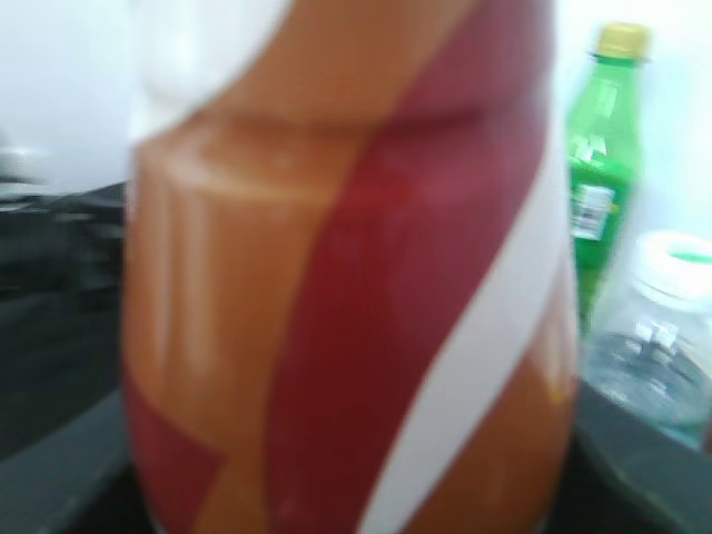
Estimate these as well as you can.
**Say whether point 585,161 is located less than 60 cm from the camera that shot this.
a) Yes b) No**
a

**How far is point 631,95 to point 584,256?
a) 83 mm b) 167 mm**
a

